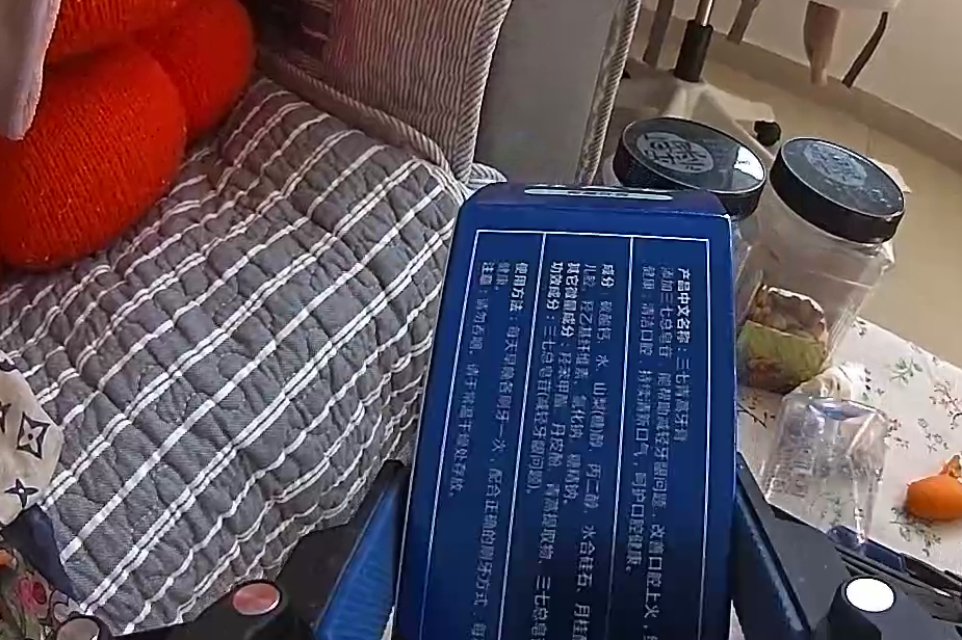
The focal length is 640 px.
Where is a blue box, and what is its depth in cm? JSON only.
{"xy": [565, 490], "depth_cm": 10.3}
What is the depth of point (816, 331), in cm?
42.5
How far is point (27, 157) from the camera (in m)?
0.209
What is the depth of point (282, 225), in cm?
29.7
